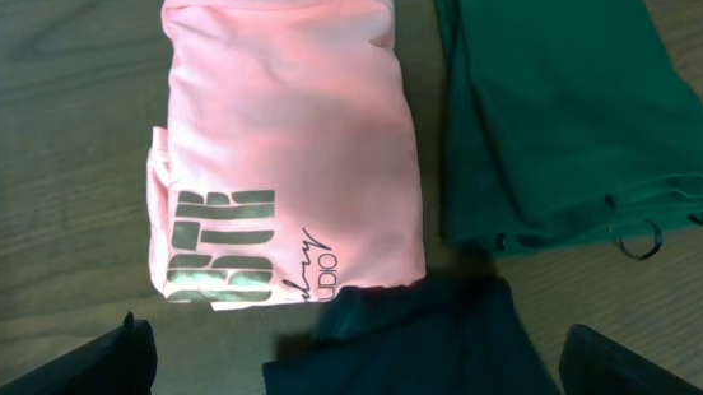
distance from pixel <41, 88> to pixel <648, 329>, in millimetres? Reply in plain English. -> The real-world distance between pixel <41, 88> and pixel <648, 329> is approximately 475 millimeters.
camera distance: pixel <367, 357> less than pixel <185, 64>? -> yep
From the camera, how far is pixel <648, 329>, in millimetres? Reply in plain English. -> Seen from the camera, pixel <648, 329> lies at a depth of 261 millimeters.
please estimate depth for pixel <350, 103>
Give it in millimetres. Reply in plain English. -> From the viewpoint of this photo, pixel <350, 103> is 288 millimeters away.
